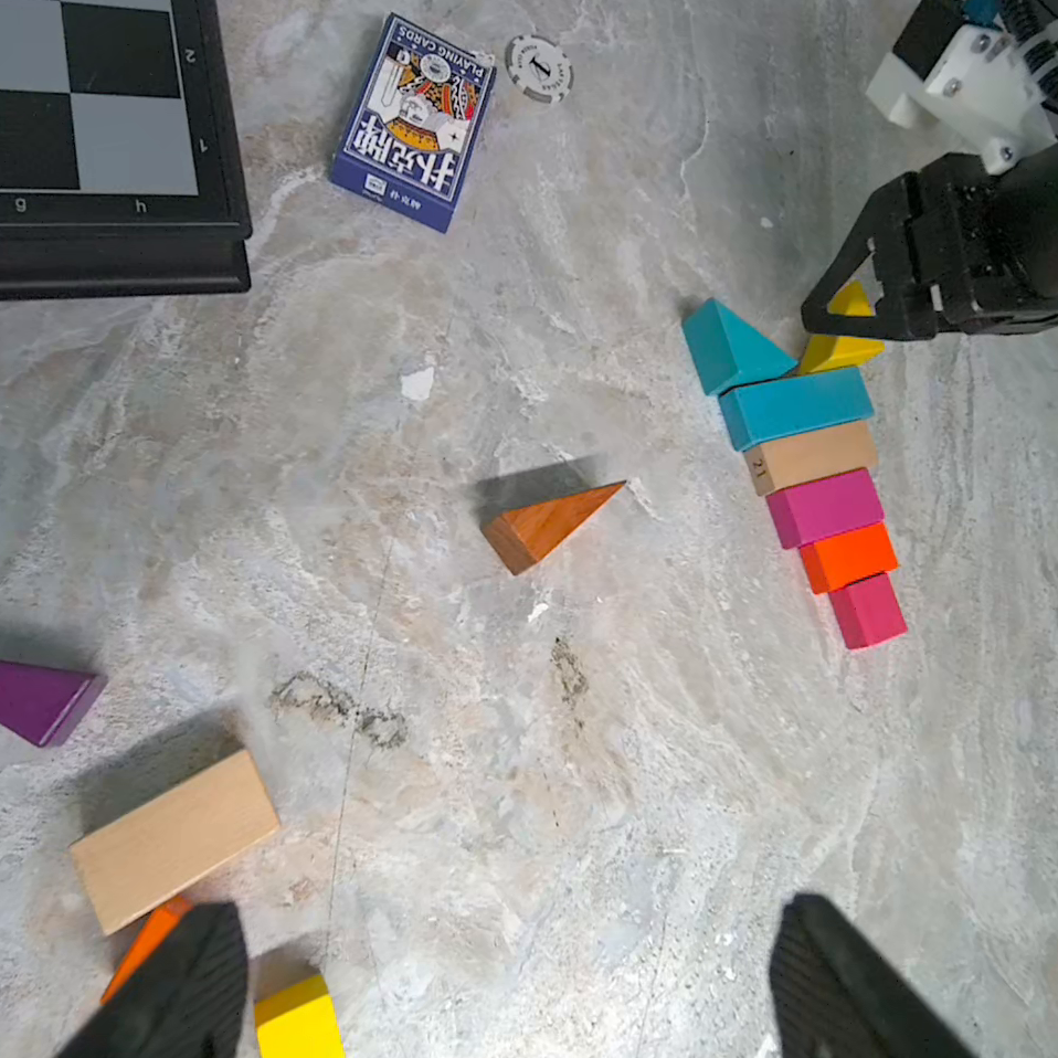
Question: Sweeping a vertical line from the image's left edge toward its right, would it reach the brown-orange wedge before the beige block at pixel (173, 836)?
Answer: no

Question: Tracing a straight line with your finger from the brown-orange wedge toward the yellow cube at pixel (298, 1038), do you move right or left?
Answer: left

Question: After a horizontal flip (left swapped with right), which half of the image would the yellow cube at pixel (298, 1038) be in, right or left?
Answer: right

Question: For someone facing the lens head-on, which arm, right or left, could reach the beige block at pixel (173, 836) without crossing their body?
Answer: right

